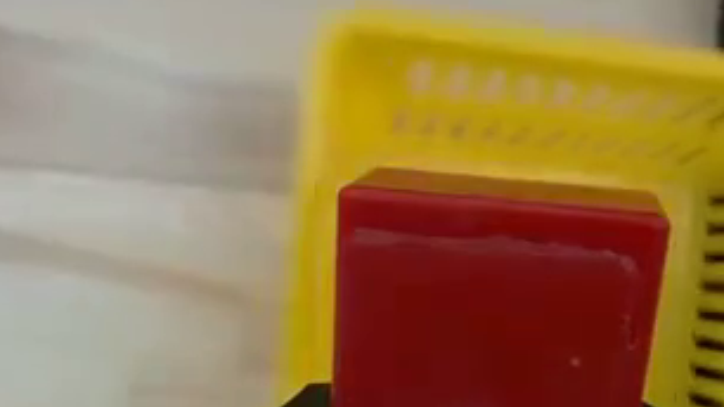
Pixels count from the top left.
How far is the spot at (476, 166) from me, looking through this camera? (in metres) About 0.190 m.
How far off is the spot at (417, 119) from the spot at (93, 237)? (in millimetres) approx 82 mm
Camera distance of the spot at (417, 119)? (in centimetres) 16.8 cm or so.
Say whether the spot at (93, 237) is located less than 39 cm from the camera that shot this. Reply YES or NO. YES.
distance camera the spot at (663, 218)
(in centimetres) The depth is 7.7 cm.
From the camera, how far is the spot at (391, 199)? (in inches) The depth is 3.2 in.
